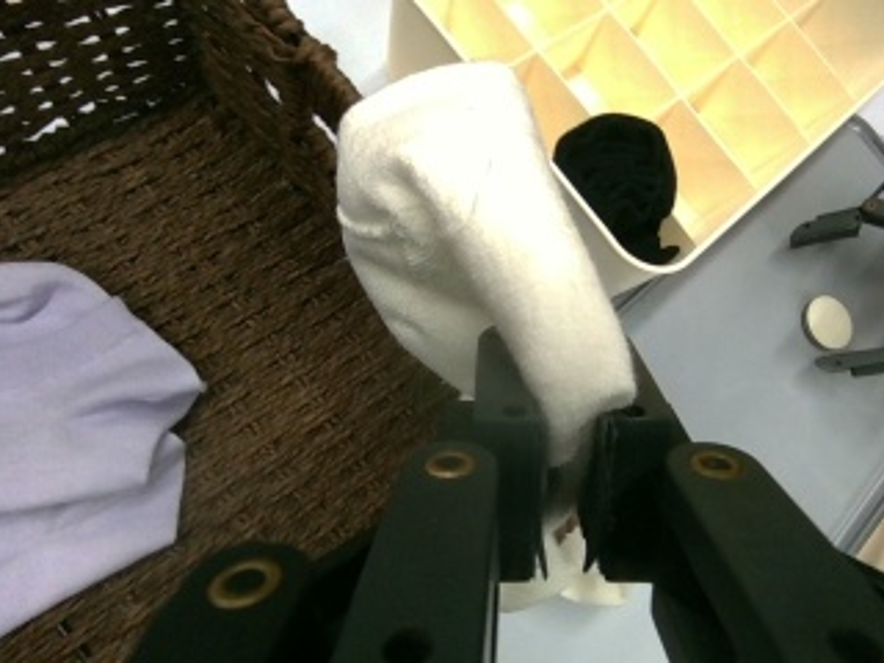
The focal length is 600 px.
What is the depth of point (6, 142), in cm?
25.8
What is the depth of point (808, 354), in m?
0.372
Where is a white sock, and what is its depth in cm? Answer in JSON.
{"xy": [473, 219], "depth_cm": 8.4}
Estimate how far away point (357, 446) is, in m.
0.275
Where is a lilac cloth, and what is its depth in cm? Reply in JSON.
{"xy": [15, 426], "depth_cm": 22.6}
